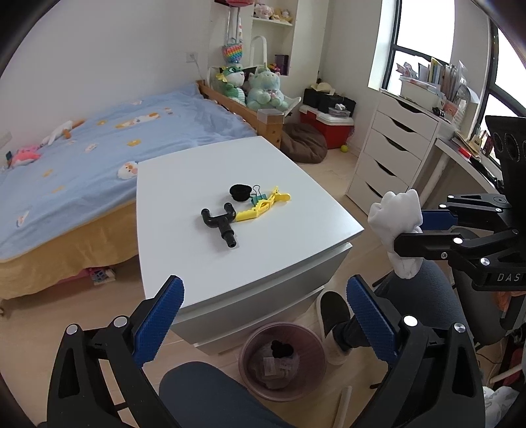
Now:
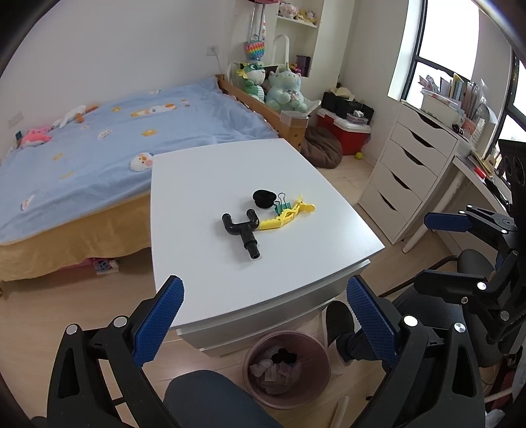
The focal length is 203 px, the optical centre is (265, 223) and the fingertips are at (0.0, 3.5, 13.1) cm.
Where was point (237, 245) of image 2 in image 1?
[216, 236]
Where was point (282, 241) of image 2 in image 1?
[258, 230]
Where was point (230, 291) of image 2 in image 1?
[210, 279]
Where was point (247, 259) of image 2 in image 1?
[225, 249]
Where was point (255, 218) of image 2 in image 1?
[231, 210]
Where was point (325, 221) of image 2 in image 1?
[303, 209]
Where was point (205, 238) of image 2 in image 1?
[187, 233]
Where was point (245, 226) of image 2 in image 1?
[222, 219]
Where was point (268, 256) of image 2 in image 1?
[245, 244]
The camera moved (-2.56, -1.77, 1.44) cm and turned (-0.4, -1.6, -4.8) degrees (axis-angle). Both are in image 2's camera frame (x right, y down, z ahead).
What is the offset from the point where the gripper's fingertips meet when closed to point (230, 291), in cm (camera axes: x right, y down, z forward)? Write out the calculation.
Match in image 1: (210, 279)
Lens distortion: too large to triangulate
Depth by eye ≈ 22.6 cm
Right of the camera ≈ -4.1 cm
Down from the camera ≈ 7.9 cm
Offset = (right, down, depth) − fingertips = (-4.1, 7.9, 22.6) − (0.0, 3.5, 13.1) = (-4.1, 4.4, 9.5) cm
If I closed now, would that point be between the fingertips? no
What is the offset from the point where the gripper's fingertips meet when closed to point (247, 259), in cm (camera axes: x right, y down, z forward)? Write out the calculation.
Match in image 1: (225, 249)
Lens distortion: small
Corrected for the turn = (225, 249) rotated by (0.4, 1.6, 4.8) degrees = (229, 244)
Shift in x = 229 − 247 = -18 px
Pixels from centre = 229 − 265 = -36 px
Depth = (focal length × move right − pixels from centre × move ahead) ÷ shift = (203 × (-2.56) − (-36) × 1.44) ÷ (-18) = (-519.68 − (-51.84)) ÷ (-18) = -467.84 ÷ (-18) = 26.0 cm
Right of the camera = (x − centre x) × depth ÷ focal length = (247 − 265) × 26.0 ÷ 203 = -2.3 cm
Down from the camera = (y − centre y) × depth ÷ focal length = (259 − 223) × 26.0 ÷ 203 = 4.6 cm
Offset = (right, down, depth) − fingertips = (-2.3, 4.6, 26.0) − (0.0, 3.5, 13.1) = (-2.3, 1.1, 12.9) cm
If I closed now, would that point be between the fingertips? no
